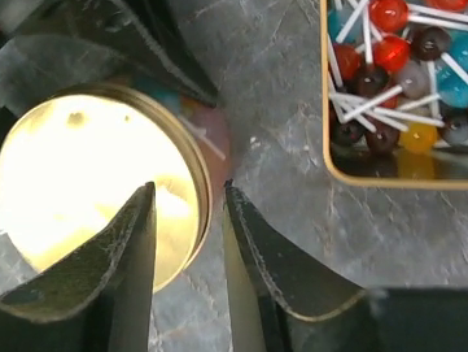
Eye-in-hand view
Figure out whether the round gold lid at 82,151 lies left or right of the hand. left
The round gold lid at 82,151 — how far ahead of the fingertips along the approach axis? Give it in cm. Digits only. 3.2
